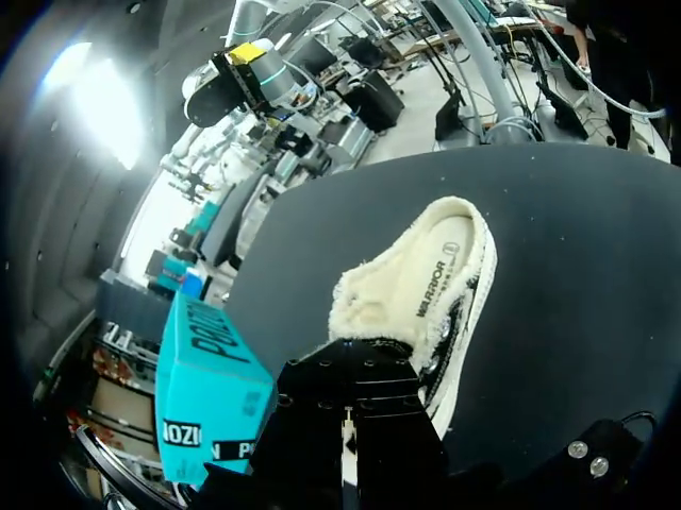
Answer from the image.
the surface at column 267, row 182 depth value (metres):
1.21
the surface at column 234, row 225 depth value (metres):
1.14
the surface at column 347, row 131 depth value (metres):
1.74
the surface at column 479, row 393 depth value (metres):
0.13
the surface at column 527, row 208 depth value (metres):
0.17
